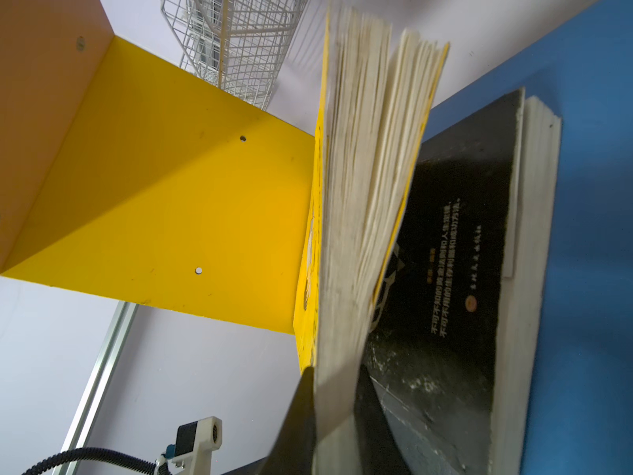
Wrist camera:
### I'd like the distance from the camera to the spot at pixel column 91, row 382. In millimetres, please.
Roughly 516 millimetres

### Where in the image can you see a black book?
column 462, row 246

